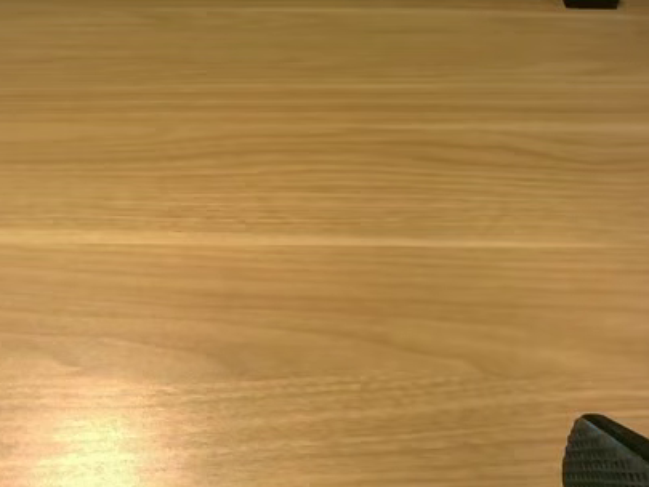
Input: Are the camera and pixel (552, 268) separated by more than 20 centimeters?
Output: yes
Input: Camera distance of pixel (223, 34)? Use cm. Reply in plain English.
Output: Pixel (223, 34) sits 47.9 centimeters from the camera.
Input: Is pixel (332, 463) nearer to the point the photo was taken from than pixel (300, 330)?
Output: yes
